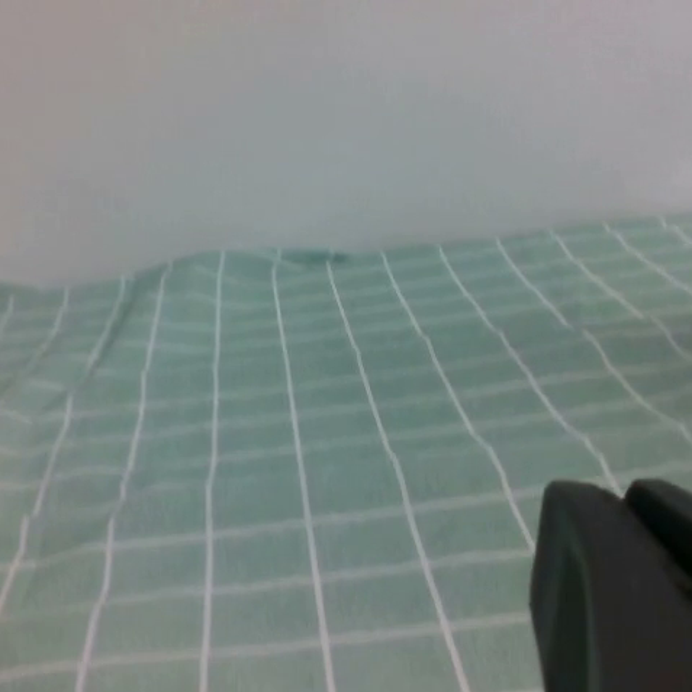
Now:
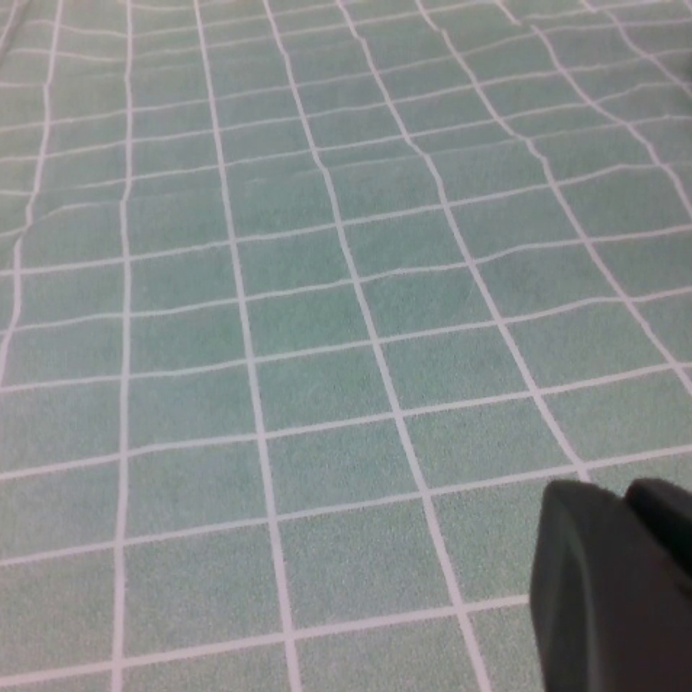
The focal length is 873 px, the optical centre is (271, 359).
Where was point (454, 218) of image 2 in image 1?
[519, 508]
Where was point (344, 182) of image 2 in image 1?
[413, 469]
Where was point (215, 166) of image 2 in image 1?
[293, 450]
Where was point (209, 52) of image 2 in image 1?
[288, 345]
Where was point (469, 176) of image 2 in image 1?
[531, 468]
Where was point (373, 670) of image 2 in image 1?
out of view
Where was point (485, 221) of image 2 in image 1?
hidden
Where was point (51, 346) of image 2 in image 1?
[137, 620]
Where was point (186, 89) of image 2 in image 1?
[267, 378]
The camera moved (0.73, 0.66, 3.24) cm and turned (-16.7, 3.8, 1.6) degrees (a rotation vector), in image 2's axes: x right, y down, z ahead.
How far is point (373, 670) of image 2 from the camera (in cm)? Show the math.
Same point in image 1: out of view, so can't triangulate
Depth ≈ 23.0 cm
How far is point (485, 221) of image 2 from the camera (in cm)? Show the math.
Same point in image 1: hidden, so can't triangulate
Depth ≈ 36.8 cm
